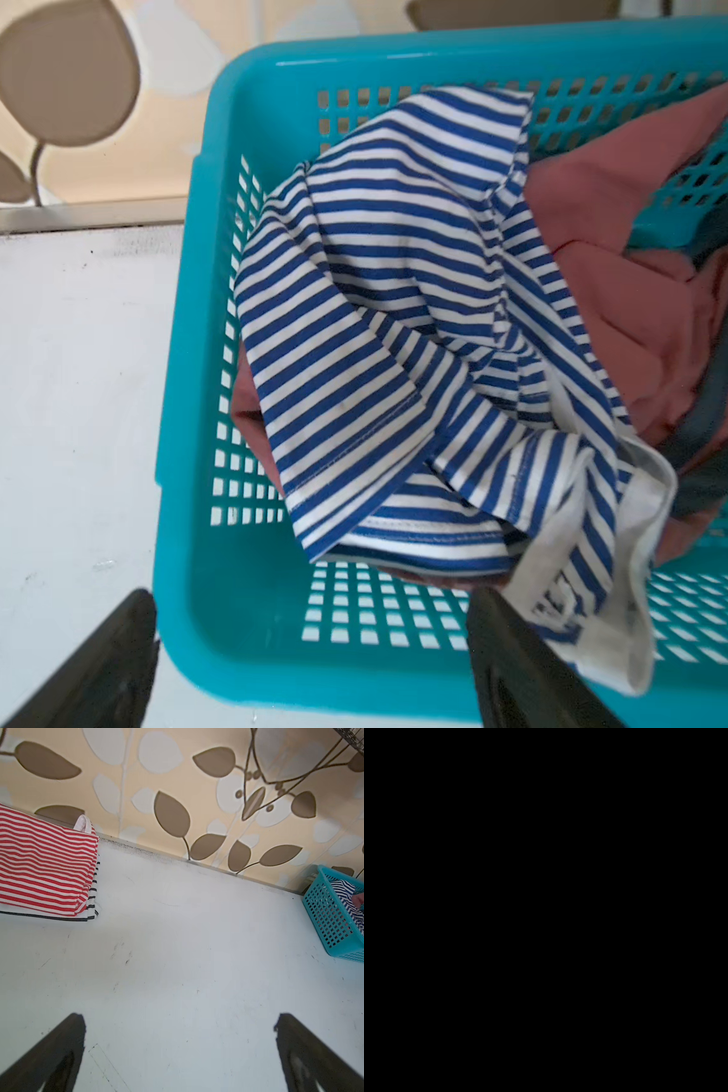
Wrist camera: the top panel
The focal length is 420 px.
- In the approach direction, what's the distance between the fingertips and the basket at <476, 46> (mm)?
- About 180 mm along the axis.
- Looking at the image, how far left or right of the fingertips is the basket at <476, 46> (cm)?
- About 8.2 cm to the right.
